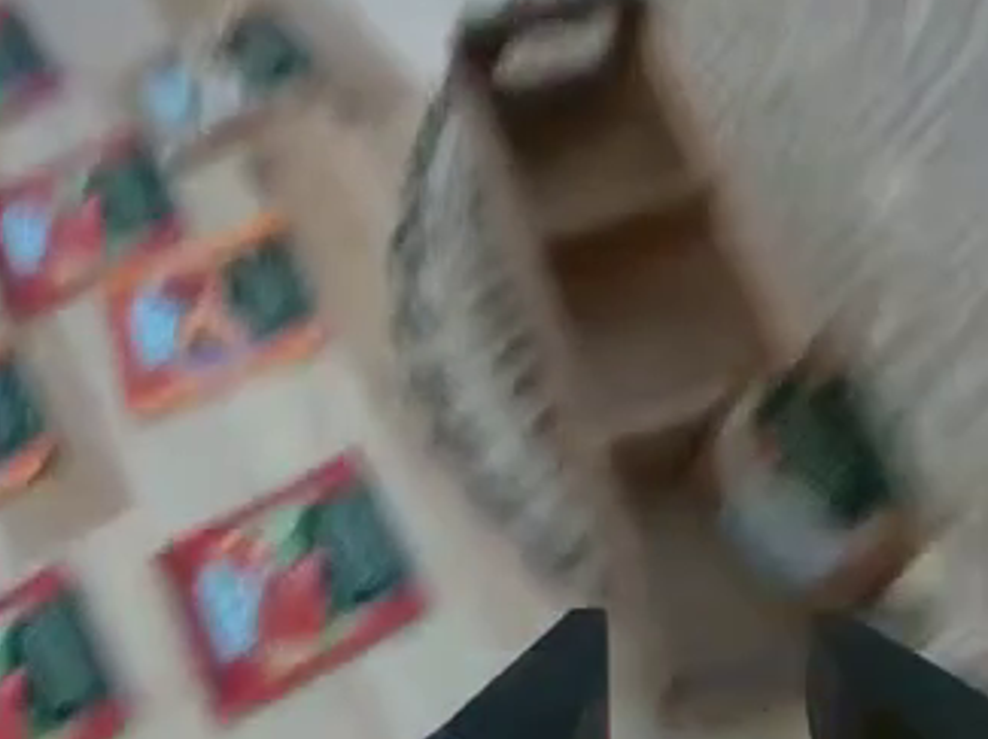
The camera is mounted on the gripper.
breadth of the red strawberry sachet @ (290, 576) (inches) = 2.9
